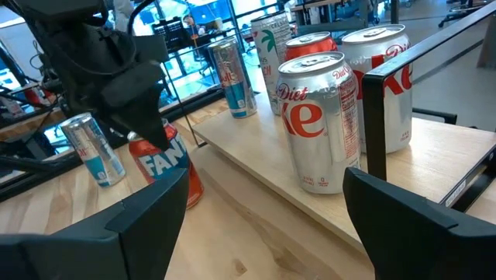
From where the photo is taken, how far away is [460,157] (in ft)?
0.812

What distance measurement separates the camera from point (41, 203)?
1.647 ft

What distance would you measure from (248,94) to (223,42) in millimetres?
99

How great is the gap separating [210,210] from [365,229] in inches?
10.85

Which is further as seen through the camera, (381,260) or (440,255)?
(381,260)

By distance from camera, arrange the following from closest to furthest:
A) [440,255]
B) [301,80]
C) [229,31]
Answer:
[440,255], [301,80], [229,31]

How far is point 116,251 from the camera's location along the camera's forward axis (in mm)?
57

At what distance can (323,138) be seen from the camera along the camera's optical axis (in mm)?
215

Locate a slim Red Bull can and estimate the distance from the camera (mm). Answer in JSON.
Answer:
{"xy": [231, 78], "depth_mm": 443}

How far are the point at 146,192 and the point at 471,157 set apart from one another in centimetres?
29.9

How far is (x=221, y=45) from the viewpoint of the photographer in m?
0.422

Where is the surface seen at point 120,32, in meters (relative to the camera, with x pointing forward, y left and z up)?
(0.272, 0.137, 0.112)

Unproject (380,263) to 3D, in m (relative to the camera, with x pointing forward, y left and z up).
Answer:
(0.091, -0.047, -0.045)

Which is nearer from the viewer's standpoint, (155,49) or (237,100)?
(155,49)

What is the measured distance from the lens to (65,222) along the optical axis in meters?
0.417

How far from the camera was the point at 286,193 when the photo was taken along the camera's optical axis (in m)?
0.275

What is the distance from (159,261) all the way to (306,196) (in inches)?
7.98

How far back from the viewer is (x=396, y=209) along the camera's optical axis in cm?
8.1
